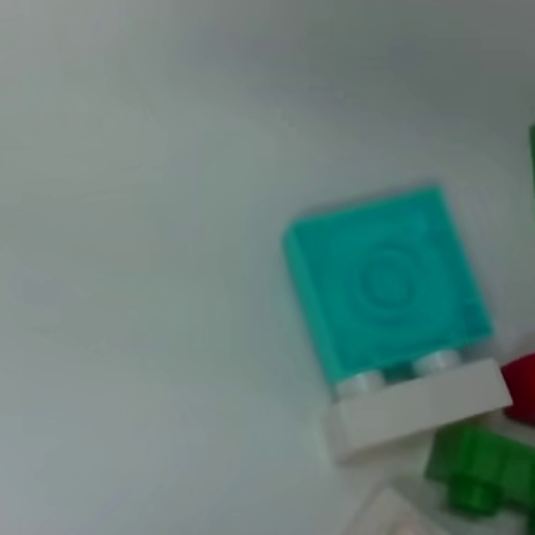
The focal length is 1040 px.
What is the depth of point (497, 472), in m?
0.195
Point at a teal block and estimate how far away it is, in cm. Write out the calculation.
Pixel: (380, 270)
Opposite edges: (305, 310), (465, 257)
Size in pixels = sqrt((465 - 305)^2 + (310 - 257)^2) = 169 px
Physical size ≈ 3.3 cm
Distance from the camera = focal length * physical size / size in pixels = 1040 * 3.3 / 169 = 20.3 cm
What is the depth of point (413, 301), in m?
0.204
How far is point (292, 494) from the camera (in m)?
0.203
